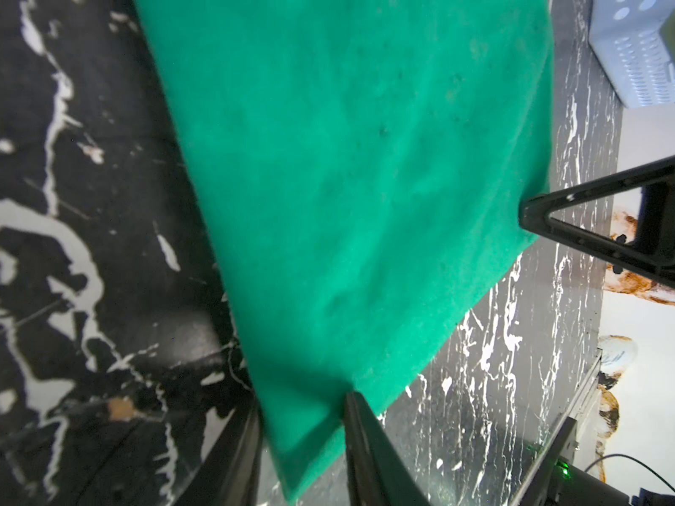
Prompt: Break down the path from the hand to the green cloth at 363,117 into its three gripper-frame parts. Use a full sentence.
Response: For the tool tip to get to the green cloth at 363,117, move it 0.7 inches right, 3.2 inches up and 1.2 inches forward.

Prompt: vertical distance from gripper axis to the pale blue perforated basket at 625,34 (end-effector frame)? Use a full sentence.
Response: Aligning the fingers with the pale blue perforated basket at 625,34, as seen in the wrist camera, takes a vertical move of 5.2 inches up.

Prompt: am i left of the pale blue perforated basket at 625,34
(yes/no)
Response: Yes.

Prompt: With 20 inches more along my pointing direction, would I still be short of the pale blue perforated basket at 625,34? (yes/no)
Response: No.

